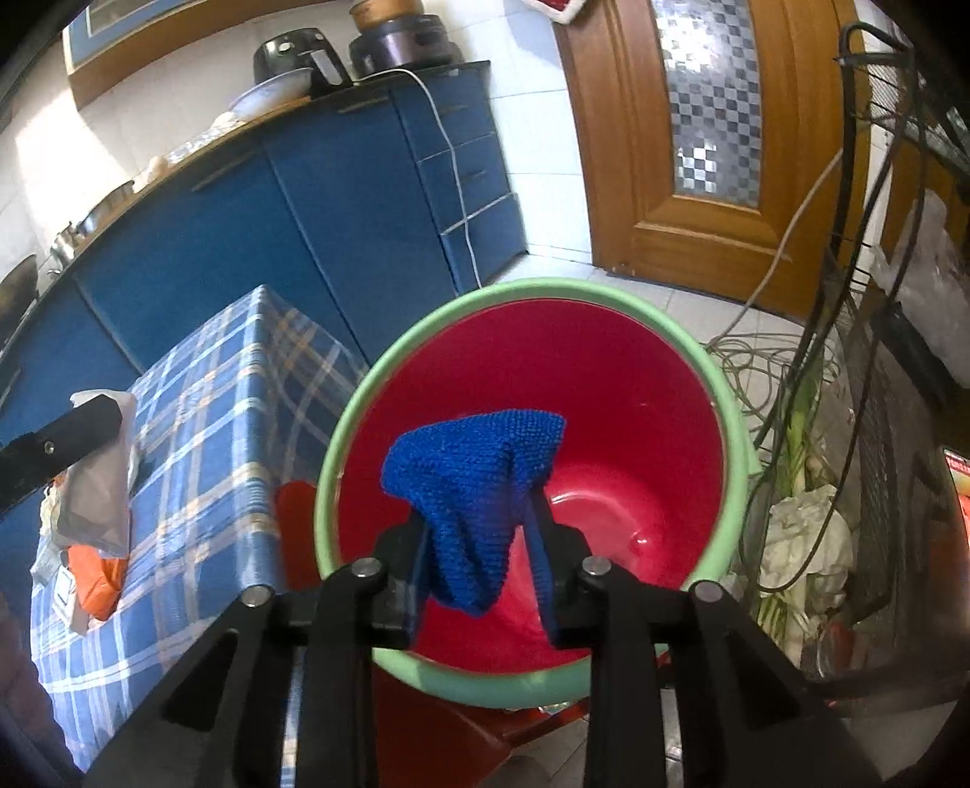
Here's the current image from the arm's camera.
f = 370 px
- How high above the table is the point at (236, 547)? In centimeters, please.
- 0.0 cm.
